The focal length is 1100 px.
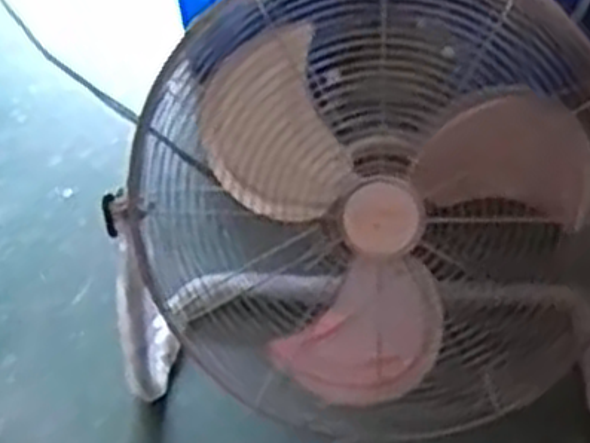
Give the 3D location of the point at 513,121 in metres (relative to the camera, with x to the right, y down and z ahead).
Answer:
(0.198, -0.091, 0.991)

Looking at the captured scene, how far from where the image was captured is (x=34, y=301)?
1378 millimetres

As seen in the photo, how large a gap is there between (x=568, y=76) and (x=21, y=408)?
723 millimetres

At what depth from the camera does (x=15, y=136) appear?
1.555 meters

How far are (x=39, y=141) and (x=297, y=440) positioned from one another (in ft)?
2.041

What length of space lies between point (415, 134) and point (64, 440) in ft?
1.812

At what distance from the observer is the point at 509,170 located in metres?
1.007

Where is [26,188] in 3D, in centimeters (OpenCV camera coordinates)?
(-35.9, -4.5, 147.9)

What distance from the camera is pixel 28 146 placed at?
1.543 m

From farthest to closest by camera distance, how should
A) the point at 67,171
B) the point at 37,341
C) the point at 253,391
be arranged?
the point at 67,171 → the point at 37,341 → the point at 253,391

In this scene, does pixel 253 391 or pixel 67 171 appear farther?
pixel 67 171

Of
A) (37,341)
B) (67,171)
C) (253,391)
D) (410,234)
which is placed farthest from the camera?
(67,171)

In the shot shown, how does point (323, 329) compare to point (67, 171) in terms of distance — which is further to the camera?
point (67, 171)

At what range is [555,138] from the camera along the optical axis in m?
0.993

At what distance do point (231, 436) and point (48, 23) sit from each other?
1.085 m

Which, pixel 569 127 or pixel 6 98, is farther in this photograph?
pixel 6 98

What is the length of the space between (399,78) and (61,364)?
57.1 cm

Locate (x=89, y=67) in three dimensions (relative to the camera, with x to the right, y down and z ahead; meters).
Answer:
(-0.390, -0.293, 2.099)

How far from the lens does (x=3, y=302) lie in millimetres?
1394

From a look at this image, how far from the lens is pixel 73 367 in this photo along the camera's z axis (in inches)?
51.37

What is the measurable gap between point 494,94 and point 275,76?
19.9cm

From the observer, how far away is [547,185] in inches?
39.69

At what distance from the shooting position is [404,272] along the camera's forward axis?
3.388 feet
